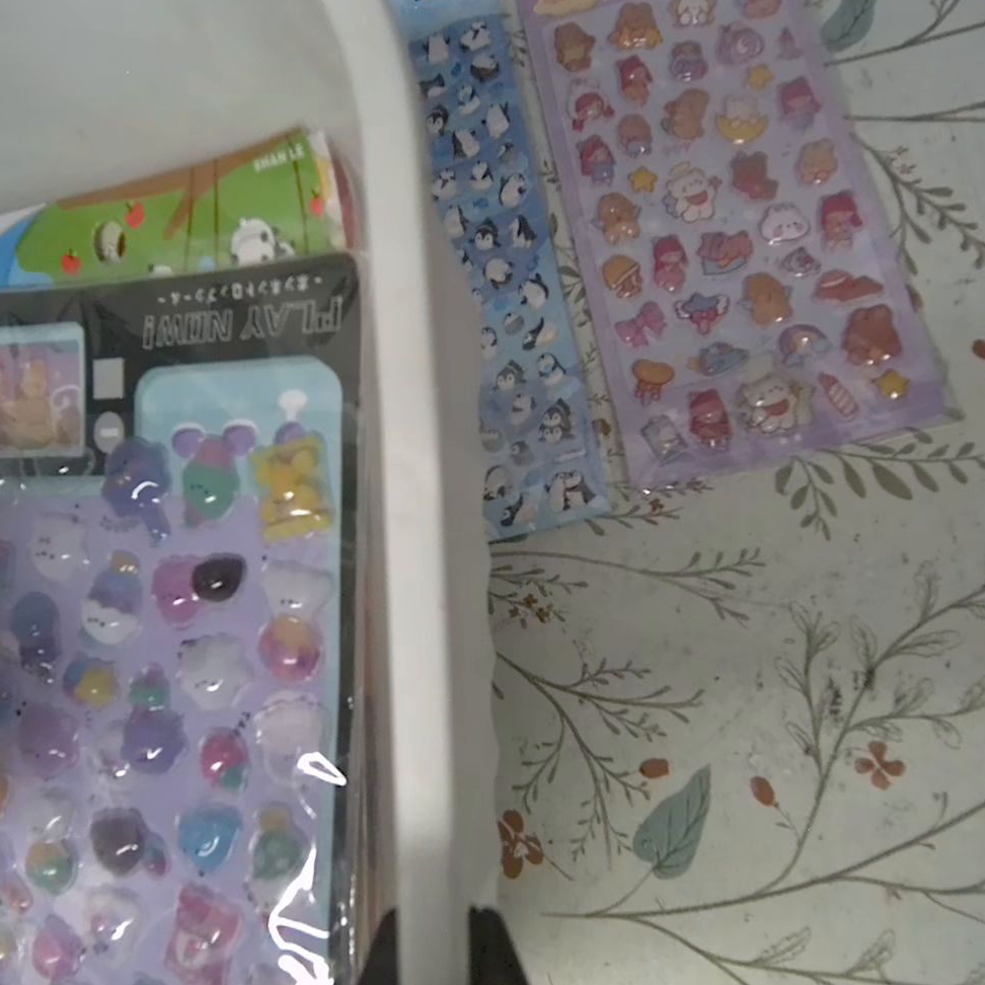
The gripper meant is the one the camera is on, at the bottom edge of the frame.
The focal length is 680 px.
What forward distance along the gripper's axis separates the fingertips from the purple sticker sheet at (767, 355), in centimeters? I'd say 16.7 centimeters.
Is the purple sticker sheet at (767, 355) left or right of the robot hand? Right, as far as I can tell.
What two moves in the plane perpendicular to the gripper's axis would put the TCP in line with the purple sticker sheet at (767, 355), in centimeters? The gripper should go 10.3 centimeters right and 4.4 centimeters up.
